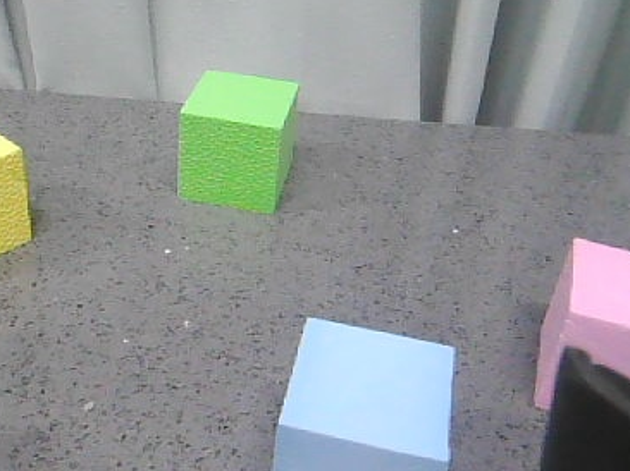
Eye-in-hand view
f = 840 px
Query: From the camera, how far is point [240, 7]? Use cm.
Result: ~58.8 centimetres
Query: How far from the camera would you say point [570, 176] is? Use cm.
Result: ~59.0 centimetres
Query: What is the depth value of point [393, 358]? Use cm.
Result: ~33.6 centimetres
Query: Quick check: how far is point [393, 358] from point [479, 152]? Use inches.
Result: ~12.0 inches
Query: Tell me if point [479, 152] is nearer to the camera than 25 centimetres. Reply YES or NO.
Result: NO
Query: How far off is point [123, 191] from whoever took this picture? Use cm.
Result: ~51.7 centimetres
